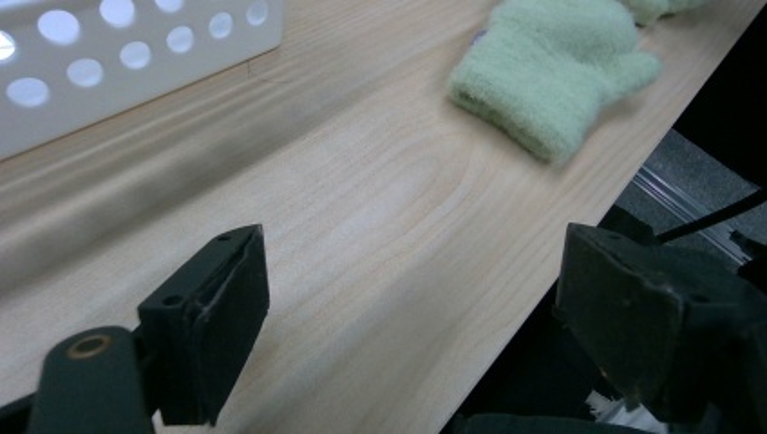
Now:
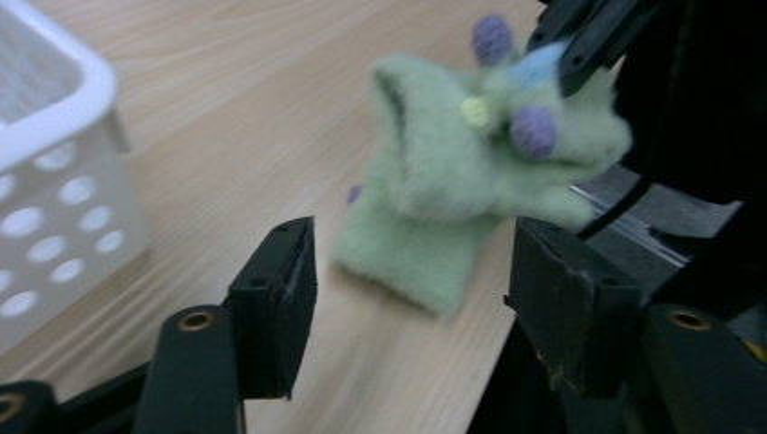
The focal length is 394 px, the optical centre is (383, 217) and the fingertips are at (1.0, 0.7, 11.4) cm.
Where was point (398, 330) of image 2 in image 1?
[507, 166]
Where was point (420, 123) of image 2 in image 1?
out of view
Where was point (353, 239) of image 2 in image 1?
[479, 66]
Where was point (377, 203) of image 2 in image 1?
[505, 39]
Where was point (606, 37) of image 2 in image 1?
out of view
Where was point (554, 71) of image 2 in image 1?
out of view
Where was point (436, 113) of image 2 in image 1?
out of view
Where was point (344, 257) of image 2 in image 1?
[468, 81]
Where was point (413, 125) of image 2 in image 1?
out of view
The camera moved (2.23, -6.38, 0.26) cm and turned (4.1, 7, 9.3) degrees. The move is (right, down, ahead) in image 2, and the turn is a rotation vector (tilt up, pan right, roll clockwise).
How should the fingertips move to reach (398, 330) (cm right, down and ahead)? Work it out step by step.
In image 1: (507, 166)
Lens distortion: small
Without the rotation = (507, 166) rotated by (-4.1, -7, -9.3) degrees = (448, 181)
Parallax in y = 181 - 330 = -149 px
Pixels from centre = 181 - 217 = -36 px
Depth = (focal length × move down - pixels from centre × move ahead) / parallax = (394 × (-6.38) - (-36) × 0.26) / (-149) = (-2513.72 - (-9.36)) / (-149) = -2504.36 / (-149) = 16.8 cm
Right of the camera = (x - centre x) × depth / focal length = (398 - 383) × 16.8 / 394 = 0.6 cm
Down from the camera = (y - centre y) × depth / focal length = (330 - 217) × 16.8 / 394 = 4.8 cm
Offset = (right, down, depth) - fingertips = (0.6, 4.8, 16.8) - (1.0, 0.7, 11.4) = (-0.4, 4.1, 5.4) cm
If I closed now, would that point be between the fingertips? no
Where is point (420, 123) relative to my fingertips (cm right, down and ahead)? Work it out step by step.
In image 1: out of view, so can't triangulate
Depth by eye ≈ 12.4 cm
Right of the camera = (x - centre x) × depth / focal length = (420 - 383) × 12.4 / 394 = 1.2 cm
Down from the camera = (y - centre y) × depth / focal length = (123 - 217) × 12.4 / 394 = -3.0 cm
Offset = (right, down, depth) - fingertips = (1.2, -3.0, 12.4) - (1.0, 0.7, 11.4) = (0.2, -3.7, 1.0) cm
If I closed now, would that point be between the fingertips? no
